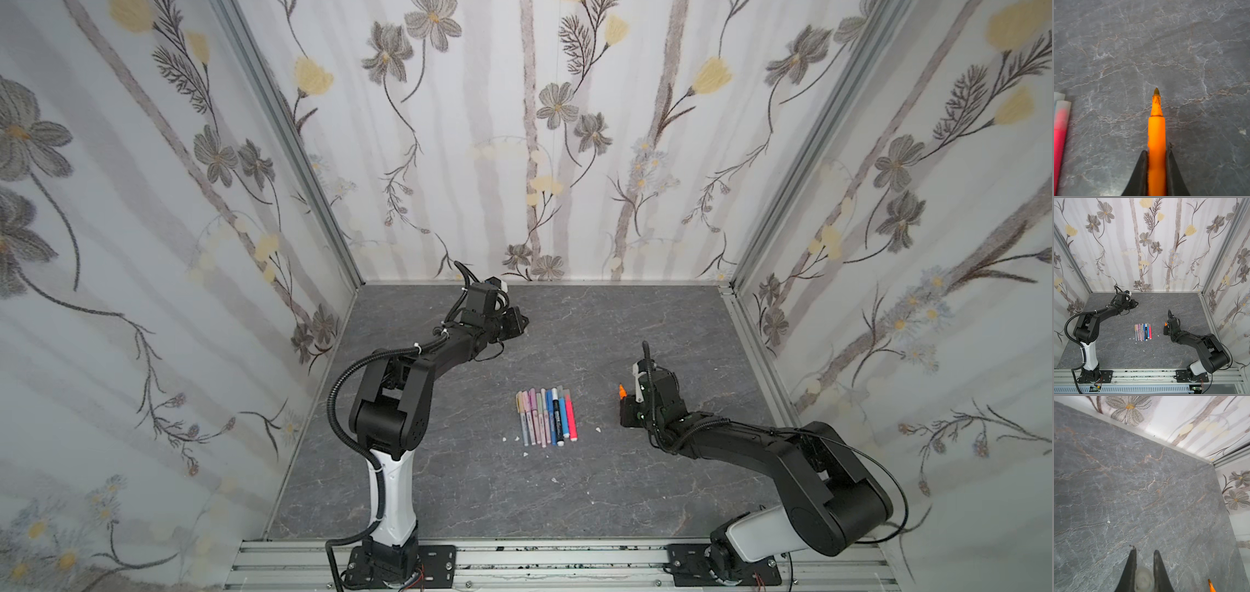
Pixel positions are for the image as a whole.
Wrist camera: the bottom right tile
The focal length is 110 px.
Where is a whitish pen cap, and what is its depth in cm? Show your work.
Location: (1143, 579)
Endpoints: (1134, 579), (1154, 579)
Size in the image = 1154 - 1134 = 20 px
Physical size ≈ 1.1 cm
Depth = focal length · physical size / size in the image = 110 · 1.1 / 20 = 6.1 cm
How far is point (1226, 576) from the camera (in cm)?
37.2
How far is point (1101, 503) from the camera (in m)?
0.18
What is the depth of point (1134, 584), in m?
0.06
